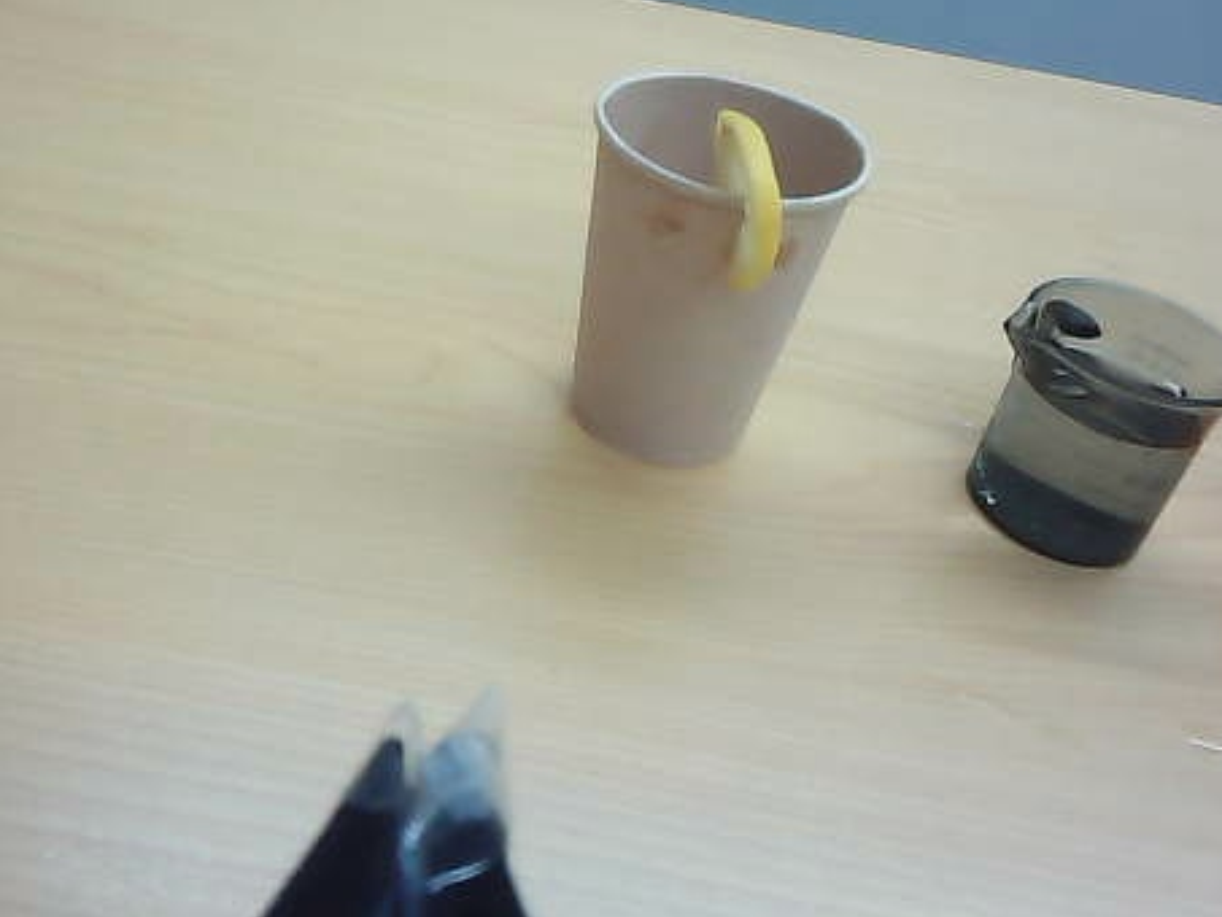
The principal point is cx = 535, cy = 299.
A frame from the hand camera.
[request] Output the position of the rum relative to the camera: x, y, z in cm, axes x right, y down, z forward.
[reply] (14.4, 4.6, 32.9)
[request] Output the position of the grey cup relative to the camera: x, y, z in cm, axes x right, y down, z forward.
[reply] (14.9, 3.2, 31.8)
